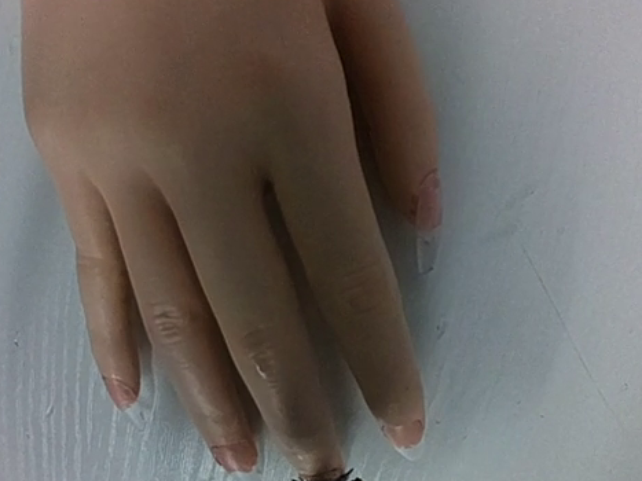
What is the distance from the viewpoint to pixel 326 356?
0.373ft

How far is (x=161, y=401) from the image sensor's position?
0.116 meters

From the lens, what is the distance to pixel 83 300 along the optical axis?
101mm

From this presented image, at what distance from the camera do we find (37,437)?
0.114 m

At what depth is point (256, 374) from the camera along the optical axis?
95 millimetres

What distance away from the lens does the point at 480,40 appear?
115 millimetres

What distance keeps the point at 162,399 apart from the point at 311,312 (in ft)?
0.163

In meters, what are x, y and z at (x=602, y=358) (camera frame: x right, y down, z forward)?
(0.086, 0.034, 0.123)

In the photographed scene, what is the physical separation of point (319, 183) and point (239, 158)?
16mm

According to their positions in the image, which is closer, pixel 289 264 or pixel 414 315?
pixel 289 264

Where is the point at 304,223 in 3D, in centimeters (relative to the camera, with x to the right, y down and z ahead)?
(-0.3, -0.3, 9.0)

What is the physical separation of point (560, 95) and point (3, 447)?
7.67 inches

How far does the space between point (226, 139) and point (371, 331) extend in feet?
0.157

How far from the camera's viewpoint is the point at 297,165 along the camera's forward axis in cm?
8.7

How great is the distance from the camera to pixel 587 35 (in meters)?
0.116

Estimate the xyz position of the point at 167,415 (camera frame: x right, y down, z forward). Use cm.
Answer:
(-4.1, 4.6, 11.6)

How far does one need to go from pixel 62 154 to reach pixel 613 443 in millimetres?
177

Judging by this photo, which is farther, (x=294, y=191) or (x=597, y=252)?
(x=597, y=252)

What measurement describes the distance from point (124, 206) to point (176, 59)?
1.22 inches

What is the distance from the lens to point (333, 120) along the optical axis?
0.087 m

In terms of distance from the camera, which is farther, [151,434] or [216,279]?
[151,434]
